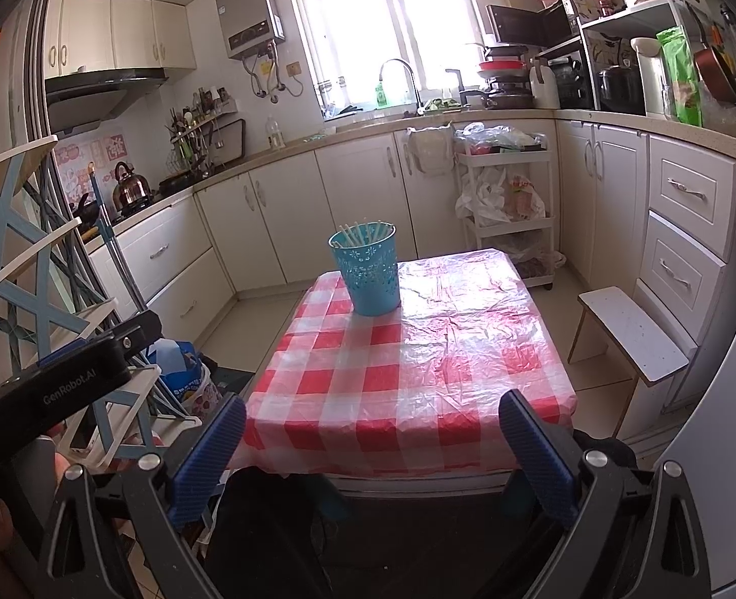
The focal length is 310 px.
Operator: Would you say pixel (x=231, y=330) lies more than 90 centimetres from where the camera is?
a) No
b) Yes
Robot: b) Yes
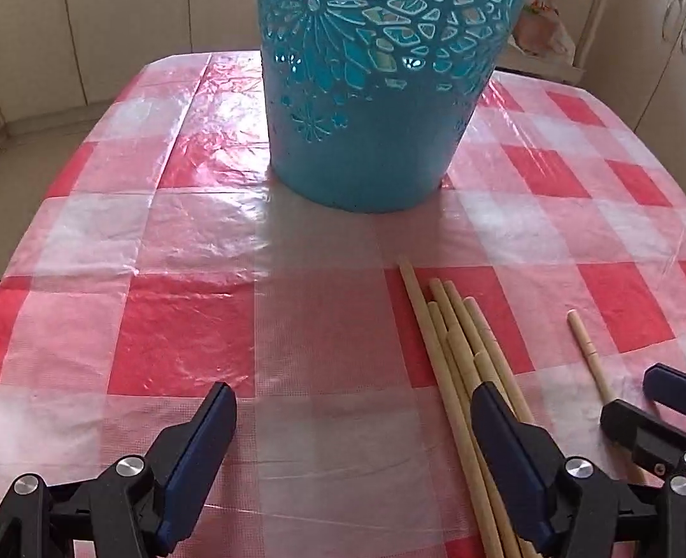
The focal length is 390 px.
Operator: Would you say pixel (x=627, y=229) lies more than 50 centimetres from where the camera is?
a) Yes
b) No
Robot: b) No
